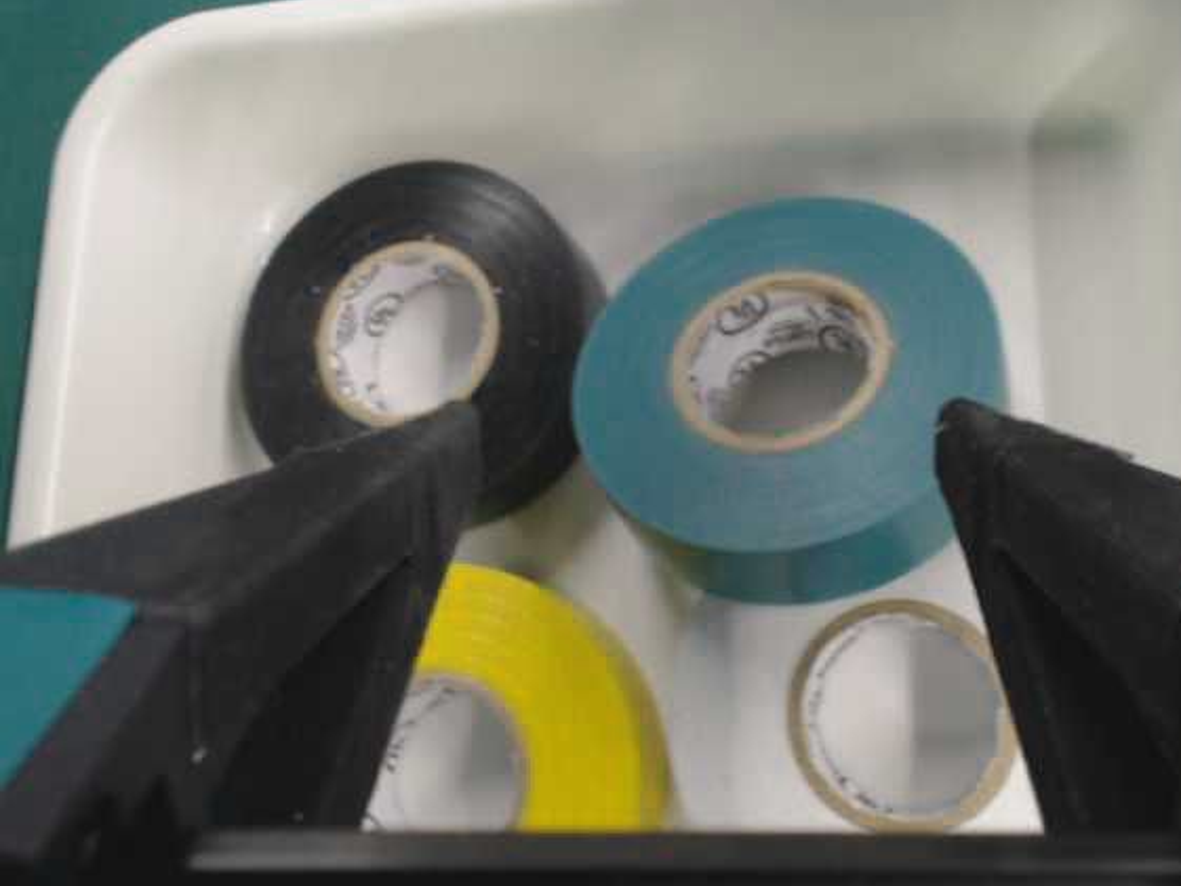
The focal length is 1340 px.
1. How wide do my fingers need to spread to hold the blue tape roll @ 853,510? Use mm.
The blue tape roll @ 853,510: about 68 mm.
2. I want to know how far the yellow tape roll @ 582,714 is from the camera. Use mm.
It's roughly 226 mm from the lens.
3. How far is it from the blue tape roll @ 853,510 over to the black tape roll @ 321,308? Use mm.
Roughly 115 mm.
